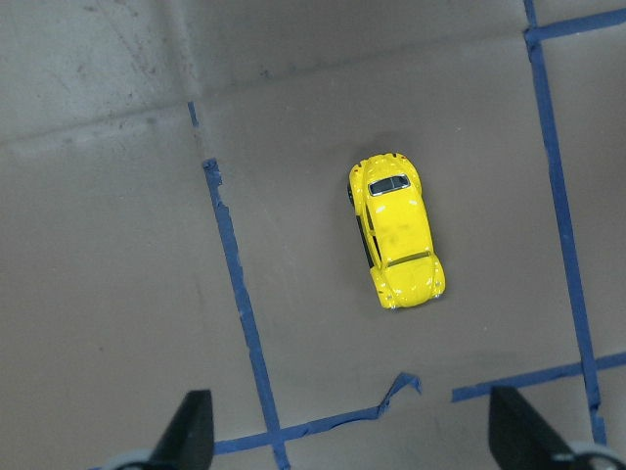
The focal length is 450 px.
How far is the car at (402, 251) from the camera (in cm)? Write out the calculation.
True size ≈ 10.6 cm
Edge pixels: (375, 155), (417, 305)
Apparent size = √((417 - 375)² + (305 - 155)²) = 156 px
Distance from the camera = focal length · true size / apparent size = 450 · 10.6 / 156 = 30.6 cm
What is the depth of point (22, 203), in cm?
32.2
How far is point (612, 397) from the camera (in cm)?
33.9
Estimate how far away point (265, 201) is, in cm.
32.3
